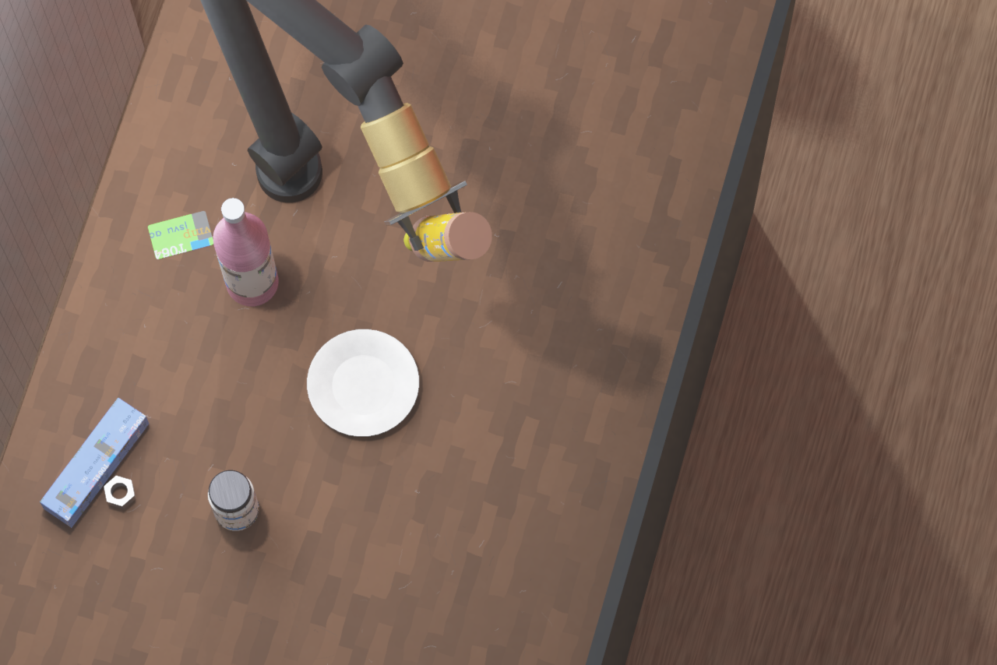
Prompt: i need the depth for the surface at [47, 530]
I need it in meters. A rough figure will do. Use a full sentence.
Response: Looking through the camera, the surface at [47, 530] is about 4.3 m away.

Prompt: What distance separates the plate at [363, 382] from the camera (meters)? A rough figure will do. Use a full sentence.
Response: The distance from the camera to the plate at [363, 382] is 4.3 m.

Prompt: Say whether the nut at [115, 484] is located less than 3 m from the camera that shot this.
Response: No

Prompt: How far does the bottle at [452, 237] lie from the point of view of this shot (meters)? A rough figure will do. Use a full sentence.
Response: From the viewpoint of this photo, the bottle at [452, 237] is 3.9 m away.

